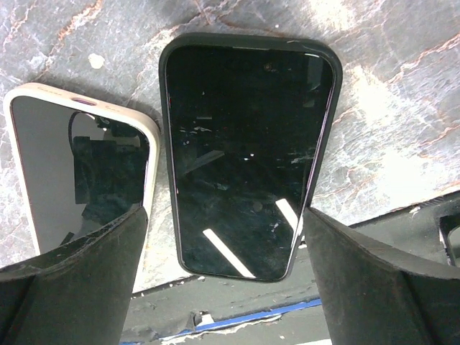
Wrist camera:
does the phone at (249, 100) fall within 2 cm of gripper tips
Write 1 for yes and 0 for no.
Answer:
0
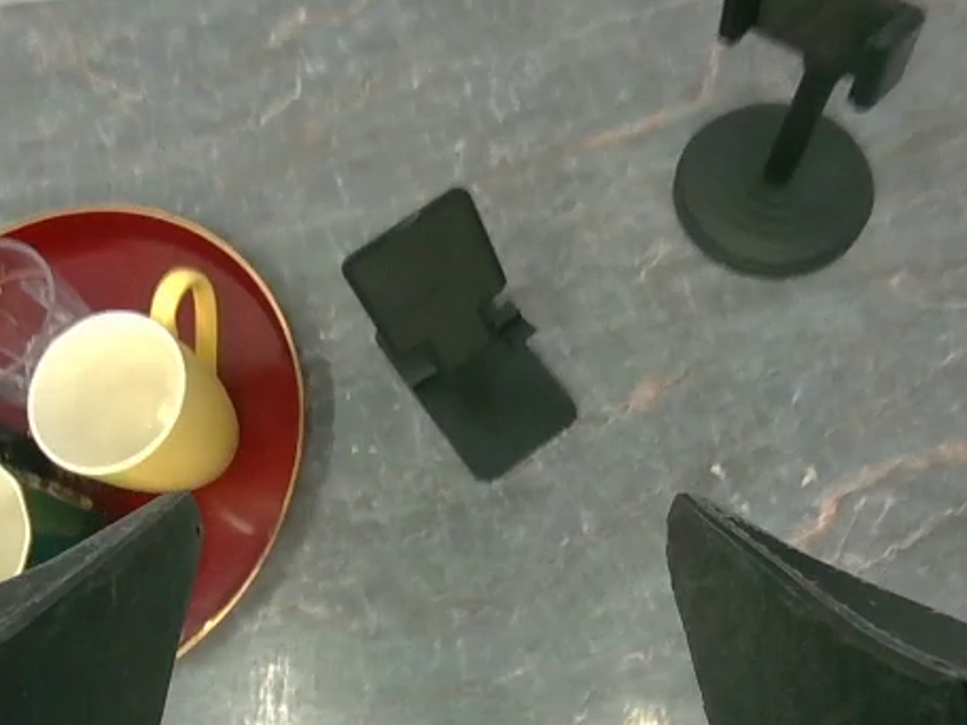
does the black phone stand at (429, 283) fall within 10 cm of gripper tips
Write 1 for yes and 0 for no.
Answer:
0
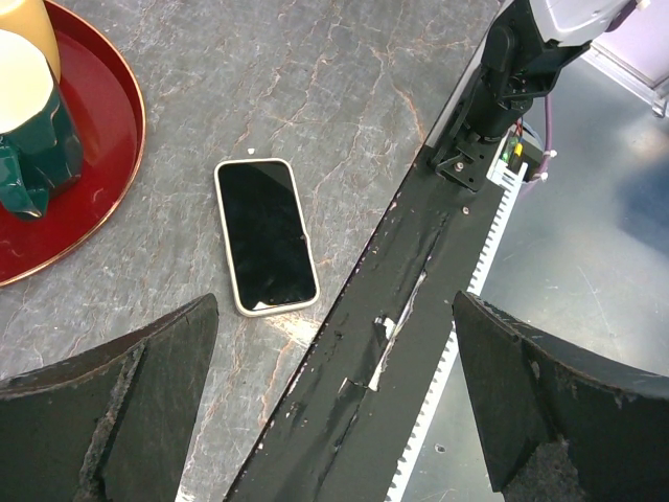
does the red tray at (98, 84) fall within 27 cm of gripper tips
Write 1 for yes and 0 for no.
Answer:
0
